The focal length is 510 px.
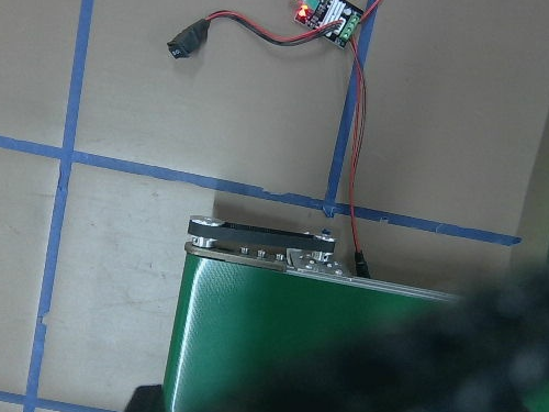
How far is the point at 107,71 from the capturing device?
17.52 inches

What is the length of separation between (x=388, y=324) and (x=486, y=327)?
0.837 feet

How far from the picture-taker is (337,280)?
40.5 centimetres

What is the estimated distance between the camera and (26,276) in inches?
18.36

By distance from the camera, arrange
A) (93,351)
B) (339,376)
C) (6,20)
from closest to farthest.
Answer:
(339,376) < (6,20) < (93,351)

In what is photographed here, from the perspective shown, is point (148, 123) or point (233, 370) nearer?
point (233, 370)

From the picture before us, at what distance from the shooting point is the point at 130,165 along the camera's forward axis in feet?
1.497

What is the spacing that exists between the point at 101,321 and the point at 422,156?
33.3 centimetres

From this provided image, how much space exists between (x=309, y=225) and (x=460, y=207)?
14.2 centimetres

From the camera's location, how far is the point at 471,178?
0.469 metres

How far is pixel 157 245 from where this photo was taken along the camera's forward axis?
46.7 cm

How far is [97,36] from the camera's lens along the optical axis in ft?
1.446

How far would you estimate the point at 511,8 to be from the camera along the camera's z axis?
450mm

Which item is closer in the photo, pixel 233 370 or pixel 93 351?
pixel 233 370

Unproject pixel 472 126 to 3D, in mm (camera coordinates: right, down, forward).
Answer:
(180, -72, 463)

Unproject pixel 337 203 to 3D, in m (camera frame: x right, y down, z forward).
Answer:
(0.058, -0.002, 0.467)

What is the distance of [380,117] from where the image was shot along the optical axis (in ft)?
1.504

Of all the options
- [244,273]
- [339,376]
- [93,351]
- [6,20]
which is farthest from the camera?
[93,351]

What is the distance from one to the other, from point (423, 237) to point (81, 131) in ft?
1.064

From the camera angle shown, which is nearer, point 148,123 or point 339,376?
point 339,376

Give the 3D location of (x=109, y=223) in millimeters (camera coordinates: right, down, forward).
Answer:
(-150, 16, 463)

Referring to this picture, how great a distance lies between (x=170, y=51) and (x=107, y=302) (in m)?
0.234

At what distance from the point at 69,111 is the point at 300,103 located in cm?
20.3
